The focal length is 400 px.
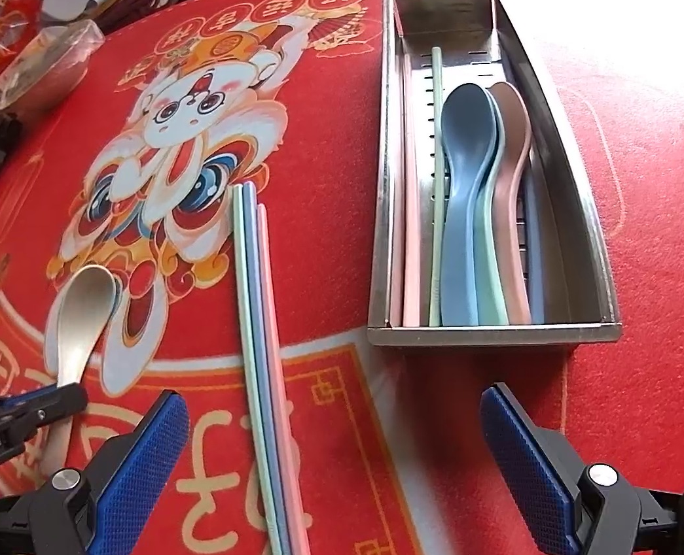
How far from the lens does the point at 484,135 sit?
0.639ft

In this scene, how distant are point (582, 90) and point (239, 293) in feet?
0.870

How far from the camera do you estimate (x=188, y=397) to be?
0.197 meters

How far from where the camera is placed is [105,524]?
5.9cm

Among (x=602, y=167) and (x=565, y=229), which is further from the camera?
(x=602, y=167)

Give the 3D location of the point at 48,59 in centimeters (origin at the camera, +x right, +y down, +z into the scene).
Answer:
(-43.7, -33.6, 42.3)

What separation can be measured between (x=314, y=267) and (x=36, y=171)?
415mm

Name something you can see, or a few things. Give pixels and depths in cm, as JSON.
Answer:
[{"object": "blue plastic spoon", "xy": [461, 196], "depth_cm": 18.6}, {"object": "rectangular stainless-steel utensil tray", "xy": [494, 336], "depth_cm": 13.4}]

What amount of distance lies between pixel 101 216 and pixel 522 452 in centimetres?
33.1

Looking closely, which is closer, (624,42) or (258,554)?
(258,554)

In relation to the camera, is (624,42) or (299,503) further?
(624,42)

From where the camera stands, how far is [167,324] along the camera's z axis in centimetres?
22.1

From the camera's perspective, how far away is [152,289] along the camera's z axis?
0.779 feet

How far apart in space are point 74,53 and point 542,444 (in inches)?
25.39

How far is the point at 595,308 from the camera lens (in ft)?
0.439

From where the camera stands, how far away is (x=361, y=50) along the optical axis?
0.977 ft

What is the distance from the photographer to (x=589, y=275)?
140 millimetres

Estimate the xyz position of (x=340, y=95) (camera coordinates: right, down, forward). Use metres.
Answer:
(-0.001, -0.133, 0.275)
